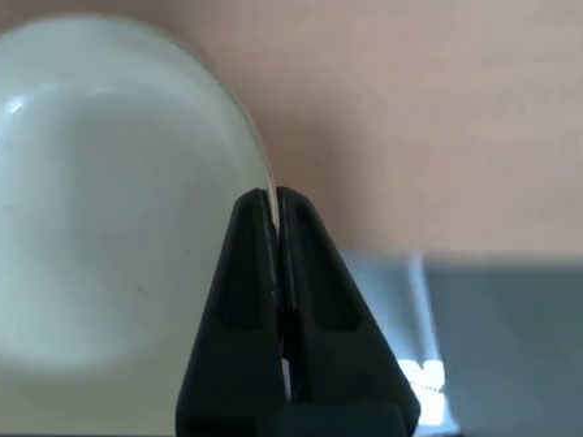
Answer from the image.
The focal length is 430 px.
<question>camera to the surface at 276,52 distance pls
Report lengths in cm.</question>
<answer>About 16.1 cm</answer>
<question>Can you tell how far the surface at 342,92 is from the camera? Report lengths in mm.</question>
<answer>About 162 mm</answer>
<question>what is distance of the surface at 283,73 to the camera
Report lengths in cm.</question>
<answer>About 16.2 cm</answer>
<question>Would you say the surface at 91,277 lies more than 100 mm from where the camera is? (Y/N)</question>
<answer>Y</answer>
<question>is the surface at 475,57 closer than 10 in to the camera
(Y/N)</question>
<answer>Y</answer>
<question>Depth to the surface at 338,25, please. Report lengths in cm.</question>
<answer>About 16.1 cm</answer>
